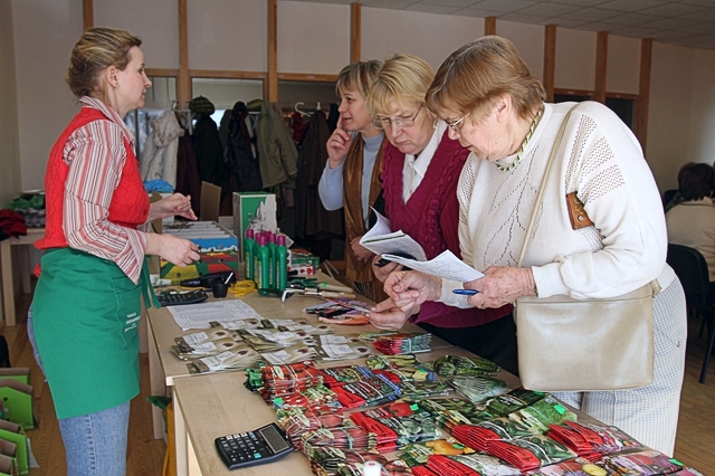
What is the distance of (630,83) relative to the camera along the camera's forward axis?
29.5 feet

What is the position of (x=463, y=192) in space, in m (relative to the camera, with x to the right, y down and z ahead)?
(0.28, -0.12, 1.64)

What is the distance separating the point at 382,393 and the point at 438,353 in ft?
1.33

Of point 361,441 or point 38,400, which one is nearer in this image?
point 361,441

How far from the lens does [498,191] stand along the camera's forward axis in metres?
1.51

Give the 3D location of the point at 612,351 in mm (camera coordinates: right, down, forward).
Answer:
(534, 237, 1314)

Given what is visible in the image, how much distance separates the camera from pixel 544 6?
7219 mm

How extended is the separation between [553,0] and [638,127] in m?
3.06

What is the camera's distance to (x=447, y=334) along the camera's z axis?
191 centimetres

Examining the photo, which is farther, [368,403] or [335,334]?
[335,334]

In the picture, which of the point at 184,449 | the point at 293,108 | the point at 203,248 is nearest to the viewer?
the point at 184,449

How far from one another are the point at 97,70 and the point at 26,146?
537 cm

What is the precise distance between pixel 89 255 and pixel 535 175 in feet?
3.78

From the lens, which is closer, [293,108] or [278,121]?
[278,121]

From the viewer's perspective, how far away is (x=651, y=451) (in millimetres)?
1146

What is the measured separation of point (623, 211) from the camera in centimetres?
126

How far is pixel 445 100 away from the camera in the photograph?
4.63 feet

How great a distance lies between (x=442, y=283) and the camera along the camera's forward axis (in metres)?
1.71

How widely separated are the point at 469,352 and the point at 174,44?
584cm

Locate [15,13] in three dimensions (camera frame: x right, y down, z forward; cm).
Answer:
(-337, -221, 619)

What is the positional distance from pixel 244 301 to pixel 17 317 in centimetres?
378

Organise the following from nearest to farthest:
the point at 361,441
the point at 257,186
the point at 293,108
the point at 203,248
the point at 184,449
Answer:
1. the point at 361,441
2. the point at 184,449
3. the point at 203,248
4. the point at 257,186
5. the point at 293,108

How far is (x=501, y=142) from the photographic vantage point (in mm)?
1426
